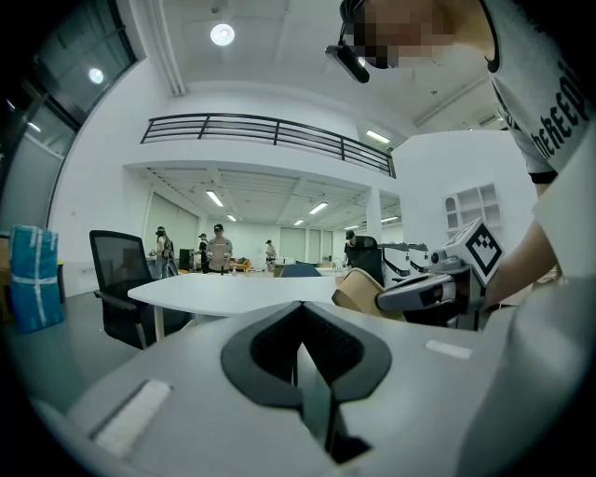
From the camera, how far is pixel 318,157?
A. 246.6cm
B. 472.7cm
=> A. 246.6cm
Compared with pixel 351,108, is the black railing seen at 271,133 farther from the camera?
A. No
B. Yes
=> A. No
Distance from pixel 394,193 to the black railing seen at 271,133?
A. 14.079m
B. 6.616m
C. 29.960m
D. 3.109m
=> D. 3.109m
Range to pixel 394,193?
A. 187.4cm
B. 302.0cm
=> B. 302.0cm
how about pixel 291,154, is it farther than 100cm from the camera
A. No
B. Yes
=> B. Yes
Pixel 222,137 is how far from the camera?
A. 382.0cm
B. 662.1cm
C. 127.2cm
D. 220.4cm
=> D. 220.4cm
